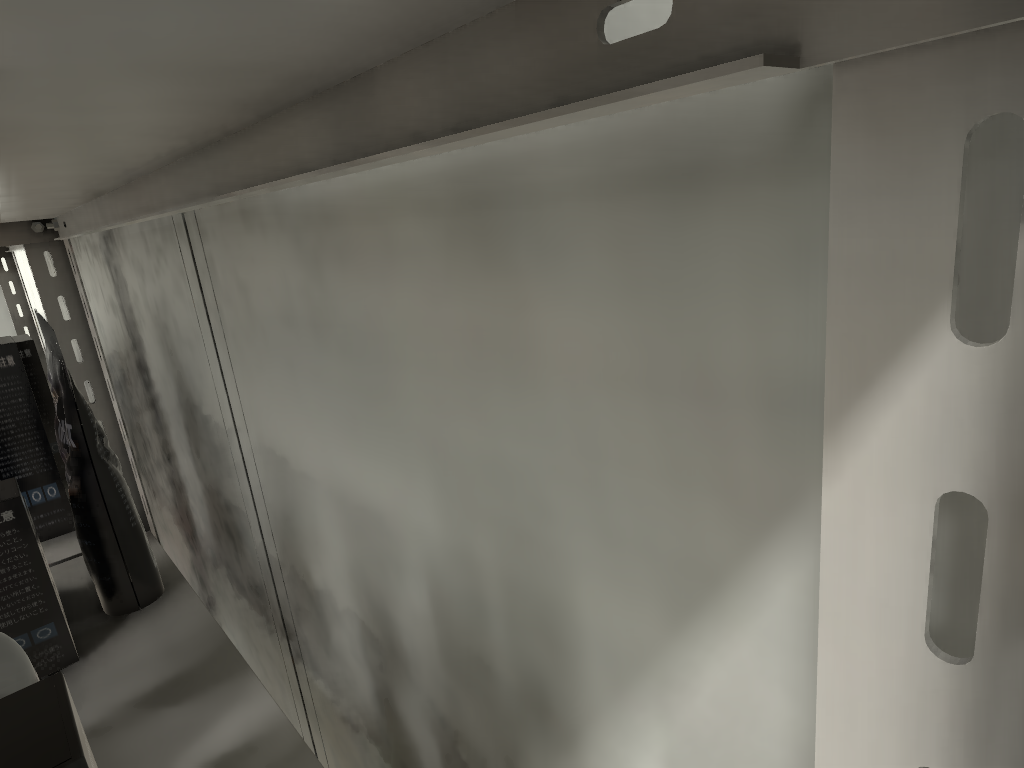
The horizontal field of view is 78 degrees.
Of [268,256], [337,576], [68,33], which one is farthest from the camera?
[337,576]

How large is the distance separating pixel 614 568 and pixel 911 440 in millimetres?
136

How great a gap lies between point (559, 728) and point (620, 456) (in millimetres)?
143

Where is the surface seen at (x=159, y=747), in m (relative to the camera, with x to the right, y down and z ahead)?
(-0.257, 0.265, 0.462)

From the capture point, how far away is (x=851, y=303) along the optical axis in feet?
0.31

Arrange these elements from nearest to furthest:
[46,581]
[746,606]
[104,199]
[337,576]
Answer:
[746,606] < [337,576] < [104,199] < [46,581]

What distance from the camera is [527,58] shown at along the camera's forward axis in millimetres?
126

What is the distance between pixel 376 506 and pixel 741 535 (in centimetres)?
22.9

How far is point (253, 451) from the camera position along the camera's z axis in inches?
20.11

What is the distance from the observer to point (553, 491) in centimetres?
22.9

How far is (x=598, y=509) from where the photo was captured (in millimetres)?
213

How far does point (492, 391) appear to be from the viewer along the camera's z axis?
0.24 m

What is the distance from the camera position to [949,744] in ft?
0.33

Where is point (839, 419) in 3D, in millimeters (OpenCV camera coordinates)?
(52, 6, 101)

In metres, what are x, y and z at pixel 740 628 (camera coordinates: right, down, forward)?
(0.065, 0.070, 0.181)

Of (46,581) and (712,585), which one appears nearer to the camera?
(712,585)

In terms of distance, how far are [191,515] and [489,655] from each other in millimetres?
639

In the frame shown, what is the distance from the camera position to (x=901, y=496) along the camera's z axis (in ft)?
0.32

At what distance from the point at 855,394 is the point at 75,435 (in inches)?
26.30

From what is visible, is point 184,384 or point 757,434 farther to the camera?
point 184,384

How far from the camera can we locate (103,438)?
615 mm

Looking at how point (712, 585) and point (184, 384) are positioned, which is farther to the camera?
point (184, 384)

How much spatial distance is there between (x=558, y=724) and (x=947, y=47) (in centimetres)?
26.9
